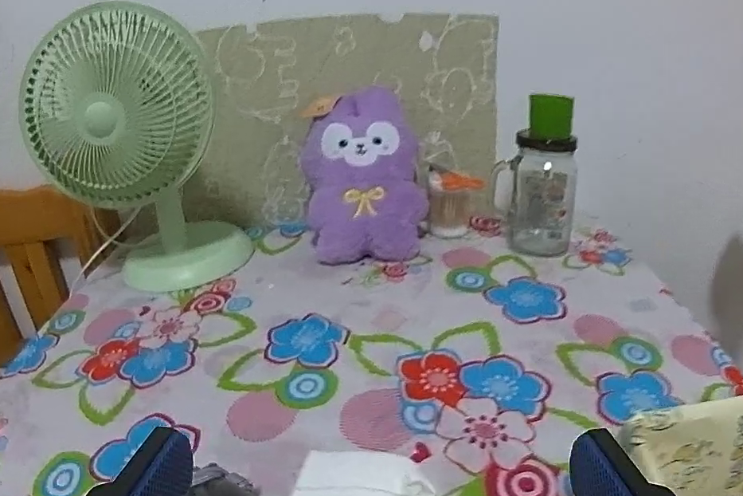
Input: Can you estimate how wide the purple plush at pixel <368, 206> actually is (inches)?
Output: Best guess: 5.0 inches.
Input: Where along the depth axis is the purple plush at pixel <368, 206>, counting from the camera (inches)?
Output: Somewhere near 21.2 inches.
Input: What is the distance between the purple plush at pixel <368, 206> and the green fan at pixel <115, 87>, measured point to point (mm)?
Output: roughly 297 millimeters
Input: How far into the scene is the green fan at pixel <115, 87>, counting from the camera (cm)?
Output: Its depth is about 37.4 centimeters.
